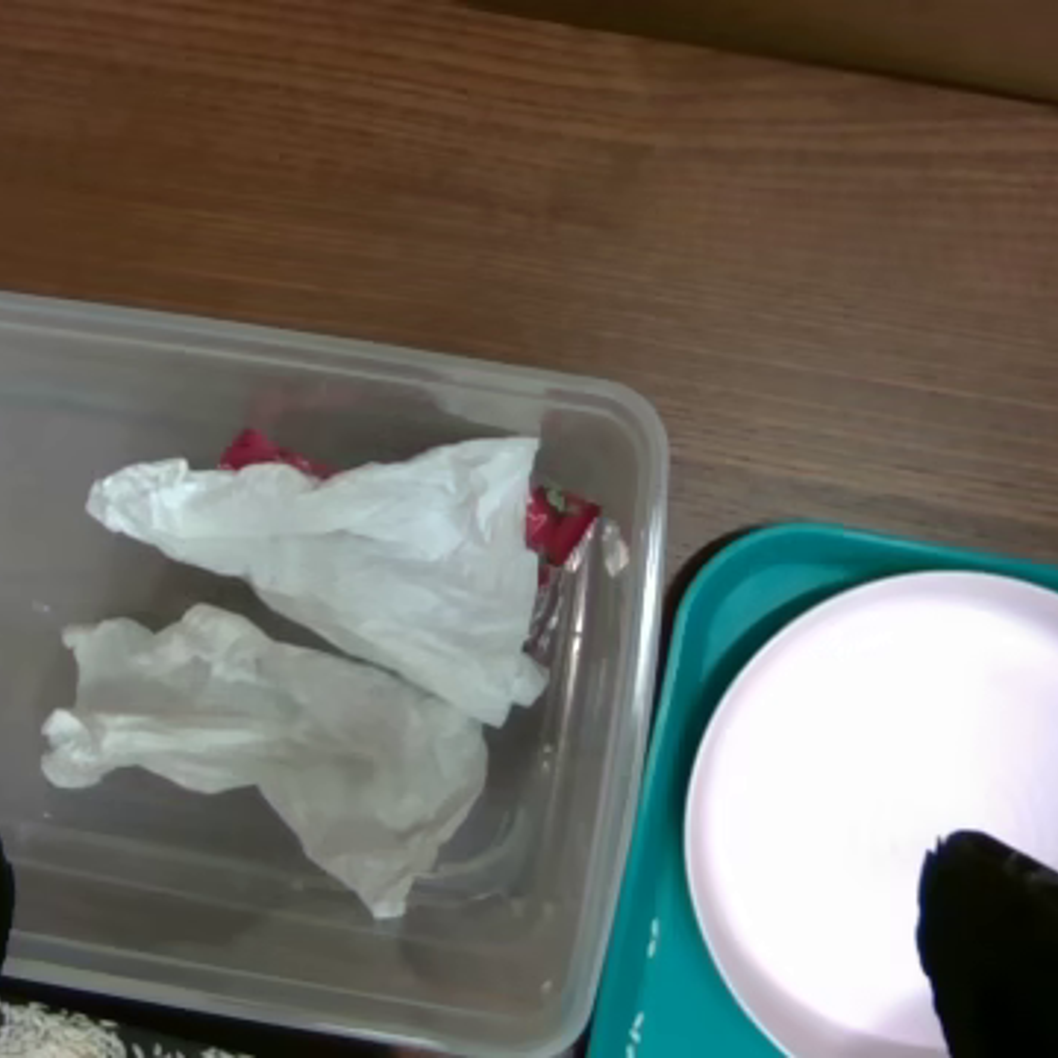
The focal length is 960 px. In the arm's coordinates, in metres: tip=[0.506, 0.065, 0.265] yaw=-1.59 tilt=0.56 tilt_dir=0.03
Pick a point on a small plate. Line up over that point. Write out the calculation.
Small plate: pixel (953, 703)
Going straight down, the gripper lands at: (485, 705)
Gap right in the image ≈ 0.169 m
Gap up in the image ≈ 0.000 m
Image right, in the arm's axes = (cos(yaw), sin(yaw)) = (cos(-1.59), sin(-1.59)) = (-0.019, -1.000)
Image up, in the arm's axes = (-sin(yaw), cos(yaw)) = (1.000, -0.019)
Move = gap right · image right + gap up · image up = 0.169 · (-0.019, -1.000) + 0.000 · (1.000, -0.019) = (-0.003, -0.169) m
Goal = tip + move = (0.506, 0.065) + (-0.003, -0.169) = (0.503, -0.104) m
Distance to move = √((-0.003)² + (-0.169)²) = 0.169 m
Lined up before the move (within 0.02 m)? 0.169 ≥ 0.02, so no
